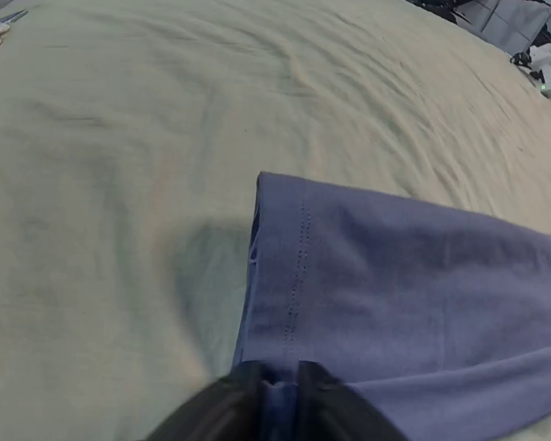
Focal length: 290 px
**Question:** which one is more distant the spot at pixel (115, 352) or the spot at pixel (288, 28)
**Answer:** the spot at pixel (288, 28)

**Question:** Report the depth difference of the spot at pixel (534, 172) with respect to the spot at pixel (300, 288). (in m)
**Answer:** roughly 0.147 metres

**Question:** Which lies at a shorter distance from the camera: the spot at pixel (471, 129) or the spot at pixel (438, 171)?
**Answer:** the spot at pixel (438, 171)

